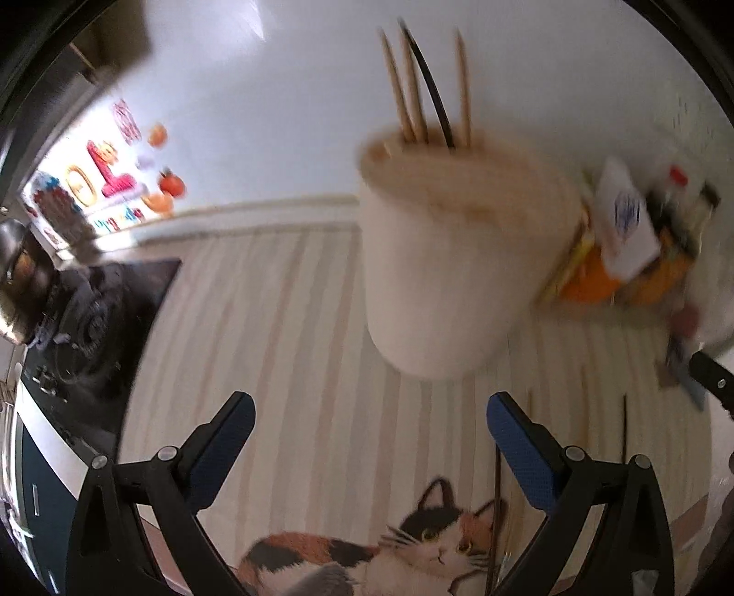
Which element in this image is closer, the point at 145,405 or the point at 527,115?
the point at 527,115

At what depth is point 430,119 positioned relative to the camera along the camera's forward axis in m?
0.232

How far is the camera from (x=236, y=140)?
26.9 cm

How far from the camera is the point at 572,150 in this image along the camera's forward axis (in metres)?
0.211

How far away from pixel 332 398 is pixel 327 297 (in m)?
0.115

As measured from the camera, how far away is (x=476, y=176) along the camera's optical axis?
0.480ft

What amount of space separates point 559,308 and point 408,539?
1.009 feet

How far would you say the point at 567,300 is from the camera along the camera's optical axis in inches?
11.63

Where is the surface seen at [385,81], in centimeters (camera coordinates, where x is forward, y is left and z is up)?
(20.3, -1.7, 21.8)

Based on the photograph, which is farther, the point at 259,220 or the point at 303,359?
the point at 259,220

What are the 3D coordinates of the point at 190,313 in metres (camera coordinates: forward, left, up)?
(0.321, 0.234, -0.005)

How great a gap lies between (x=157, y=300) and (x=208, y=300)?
104 millimetres

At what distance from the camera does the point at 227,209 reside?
0.366 metres

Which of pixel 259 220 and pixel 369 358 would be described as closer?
pixel 369 358

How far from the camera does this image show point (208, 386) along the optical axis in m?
0.270

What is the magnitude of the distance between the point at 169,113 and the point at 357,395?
1.333ft

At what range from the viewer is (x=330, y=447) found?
0.237 metres

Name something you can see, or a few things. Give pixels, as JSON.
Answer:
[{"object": "stove", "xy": [97, 321]}, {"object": "cream utensil holder", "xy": [441, 266]}]
